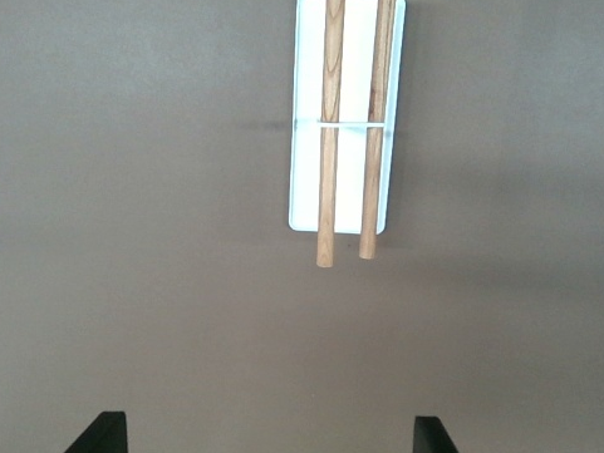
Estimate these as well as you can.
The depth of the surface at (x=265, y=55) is 51 cm.
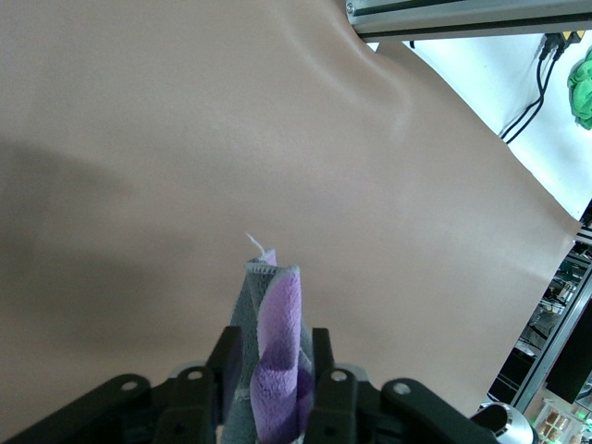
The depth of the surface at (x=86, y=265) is 40 cm.
